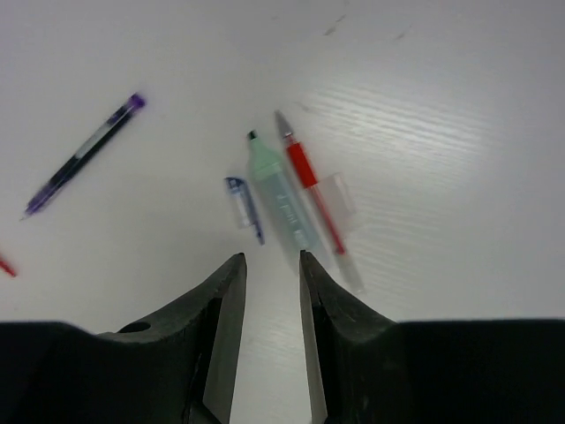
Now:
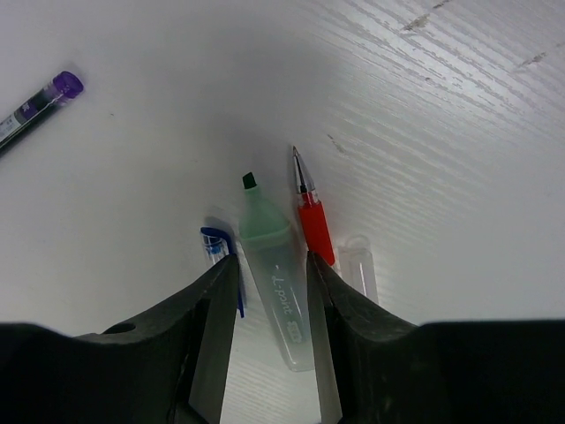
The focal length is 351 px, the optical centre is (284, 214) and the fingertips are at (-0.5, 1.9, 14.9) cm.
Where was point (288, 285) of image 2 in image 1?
[290, 201]
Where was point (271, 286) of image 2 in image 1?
[276, 205]
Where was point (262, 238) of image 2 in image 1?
[264, 170]
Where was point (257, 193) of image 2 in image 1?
[258, 141]
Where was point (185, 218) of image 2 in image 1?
[212, 173]
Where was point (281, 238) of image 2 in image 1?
[277, 167]
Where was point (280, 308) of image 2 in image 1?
[286, 222]
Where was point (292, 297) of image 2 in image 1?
[295, 209]
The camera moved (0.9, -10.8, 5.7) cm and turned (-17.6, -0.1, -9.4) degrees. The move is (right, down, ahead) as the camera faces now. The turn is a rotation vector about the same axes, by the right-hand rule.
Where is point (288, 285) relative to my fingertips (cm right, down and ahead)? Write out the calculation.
Same point in image 1: (290, 201)
Lens distortion: small
With the camera's turn undone = (290, 201) rotated by (17.6, 0.1, 9.4) degrees = (302, 90)
Shift in y = 90 - 285 = -195 px
Pixels from centre = 90 - 214 = -124 px
Depth = (focal length * move down - pixels from centre * move ahead) / shift = (351 * (-10.8) - (-124) * 5.7) / (-195) = (-3790.8 - (-706.8)) / (-195) = -3084 / (-195) = 15.8 cm
Right of the camera = (x - centre x) * depth / focal length = (288 - 284) * 15.8 / 351 = 0.2 cm
Down from the camera = (y - centre y) * depth / focal length = (285 - 214) * 15.8 / 351 = 3.2 cm
From the fingertips = (right, down, depth) - fingertips = (0.2, 3.2, 15.8) - (-0.5, 1.9, 14.9) = (0.7, 1.3, 0.9) cm
Between the fingers? maybe
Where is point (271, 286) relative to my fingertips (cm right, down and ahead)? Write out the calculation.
Same point in image 1: (276, 205)
Lens distortion: small
With the camera's turn undone = (276, 205) rotated by (17.6, 0.1, 9.4) degrees = (287, 92)
Shift in y = 92 - 286 = -194 px
Pixels from centre = 92 - 214 = -122 px
Depth = (focal length * move down - pixels from centre * move ahead) / shift = (351 * (-10.8) - (-122) * 5.7) / (-194) = (-3790.8 - (-695.4)) / (-194) = -3095.4 / (-194) = 16.0 cm
Right of the camera = (x - centre x) * depth / focal length = (271 - 284) * 16.0 / 351 = -0.6 cm
Down from the camera = (y - centre y) * depth / focal length = (286 - 214) * 16.0 / 351 = 3.3 cm
From the fingertips = (right, down, depth) - fingertips = (-0.6, 3.3, 16.0) - (-0.5, 1.9, 14.9) = (-0.1, 1.4, 1.1) cm
Between the fingers? maybe
